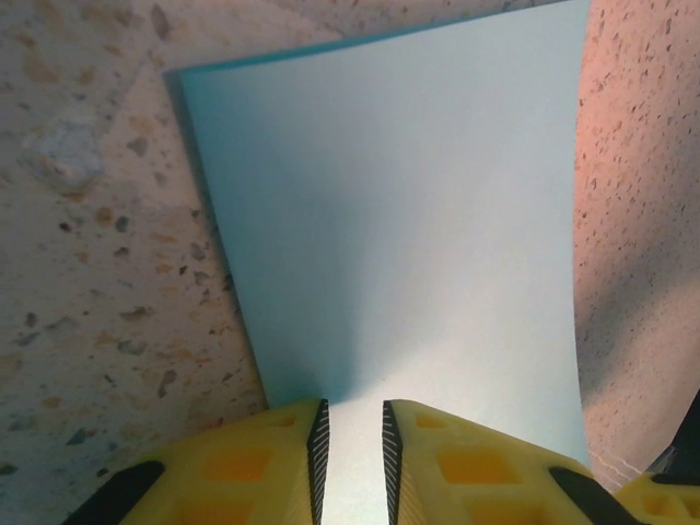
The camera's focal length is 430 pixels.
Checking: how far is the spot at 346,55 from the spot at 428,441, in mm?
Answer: It comes to 64 millimeters.
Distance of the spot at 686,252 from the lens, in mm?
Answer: 244 millimeters.
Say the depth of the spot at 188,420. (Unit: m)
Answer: Around 0.074 meters.
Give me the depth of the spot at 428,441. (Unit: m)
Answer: Approximately 0.069 meters.
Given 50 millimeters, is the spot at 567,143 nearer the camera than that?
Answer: No
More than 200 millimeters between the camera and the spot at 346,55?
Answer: No
